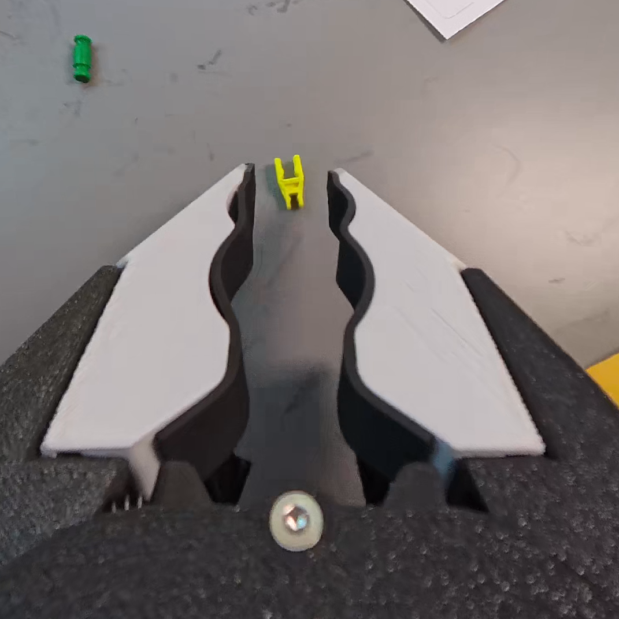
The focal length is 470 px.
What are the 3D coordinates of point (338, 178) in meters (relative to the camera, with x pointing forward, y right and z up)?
(0.127, 0.008, 0.038)

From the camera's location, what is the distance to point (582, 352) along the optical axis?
6.85 inches

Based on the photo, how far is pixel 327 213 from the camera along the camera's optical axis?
0.170m

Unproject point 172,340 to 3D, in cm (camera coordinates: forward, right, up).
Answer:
(8.0, -2.3, -0.4)

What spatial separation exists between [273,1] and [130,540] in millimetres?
190

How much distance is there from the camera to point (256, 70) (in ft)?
0.556

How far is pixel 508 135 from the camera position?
0.572 ft

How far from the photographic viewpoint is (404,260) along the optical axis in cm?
9.8

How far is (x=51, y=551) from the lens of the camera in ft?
0.179

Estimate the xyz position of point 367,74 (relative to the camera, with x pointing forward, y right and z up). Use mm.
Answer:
(172, 23, 95)

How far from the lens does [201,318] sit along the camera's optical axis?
8.4 centimetres

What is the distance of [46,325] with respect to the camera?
83mm

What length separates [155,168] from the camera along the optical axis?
167mm
